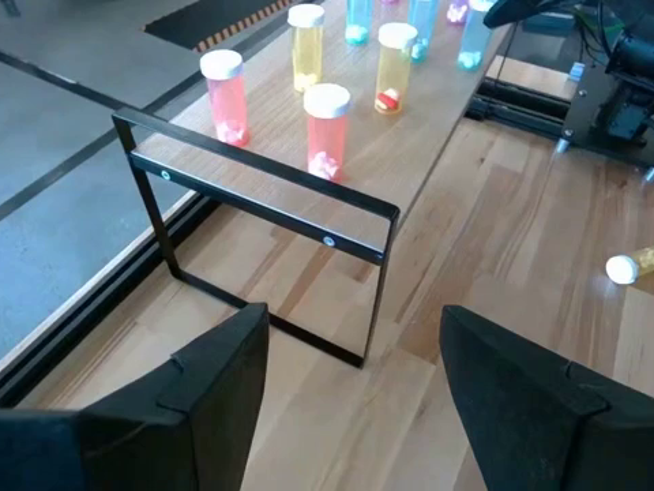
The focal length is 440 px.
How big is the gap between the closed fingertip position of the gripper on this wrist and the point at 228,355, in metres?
0.043

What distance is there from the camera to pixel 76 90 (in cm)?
210.6

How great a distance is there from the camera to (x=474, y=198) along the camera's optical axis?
1.650 feet

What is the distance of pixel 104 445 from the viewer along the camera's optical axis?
0.036 meters

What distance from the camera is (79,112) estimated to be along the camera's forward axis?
1.967 metres

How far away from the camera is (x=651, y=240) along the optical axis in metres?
0.465

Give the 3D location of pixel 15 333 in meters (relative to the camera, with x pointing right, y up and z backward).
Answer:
(-0.919, -0.260, -1.278)

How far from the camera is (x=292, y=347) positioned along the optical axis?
1.243 ft

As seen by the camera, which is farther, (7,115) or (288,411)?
(7,115)

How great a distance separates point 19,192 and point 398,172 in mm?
1799

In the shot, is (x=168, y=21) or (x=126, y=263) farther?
(x=168, y=21)

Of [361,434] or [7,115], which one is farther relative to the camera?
[7,115]

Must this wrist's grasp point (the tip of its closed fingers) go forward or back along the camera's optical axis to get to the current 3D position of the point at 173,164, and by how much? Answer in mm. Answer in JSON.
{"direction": "forward", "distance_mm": 196}

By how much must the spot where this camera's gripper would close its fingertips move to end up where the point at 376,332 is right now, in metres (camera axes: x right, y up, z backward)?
(0.035, -0.056, -0.280)

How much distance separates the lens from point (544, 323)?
1.305ft

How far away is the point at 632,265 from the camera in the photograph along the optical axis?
419mm

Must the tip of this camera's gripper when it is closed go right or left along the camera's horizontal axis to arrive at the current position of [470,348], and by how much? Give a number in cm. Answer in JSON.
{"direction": "right", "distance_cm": 2.0}

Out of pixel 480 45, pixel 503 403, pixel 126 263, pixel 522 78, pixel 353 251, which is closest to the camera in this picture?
pixel 503 403

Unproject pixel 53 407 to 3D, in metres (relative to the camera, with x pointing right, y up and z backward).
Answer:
(-0.214, -0.126, -0.339)

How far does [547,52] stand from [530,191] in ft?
6.900

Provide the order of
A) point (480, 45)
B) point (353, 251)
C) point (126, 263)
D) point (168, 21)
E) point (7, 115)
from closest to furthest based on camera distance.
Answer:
point (353, 251) → point (480, 45) → point (126, 263) → point (7, 115) → point (168, 21)

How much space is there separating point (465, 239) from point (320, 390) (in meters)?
0.222

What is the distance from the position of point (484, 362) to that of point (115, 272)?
39.1cm

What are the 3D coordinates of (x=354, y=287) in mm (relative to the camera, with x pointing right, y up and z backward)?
(26, -40, -421)

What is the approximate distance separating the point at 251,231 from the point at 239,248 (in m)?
0.026

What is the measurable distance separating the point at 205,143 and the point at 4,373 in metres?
0.248

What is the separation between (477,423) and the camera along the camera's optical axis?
8.7cm
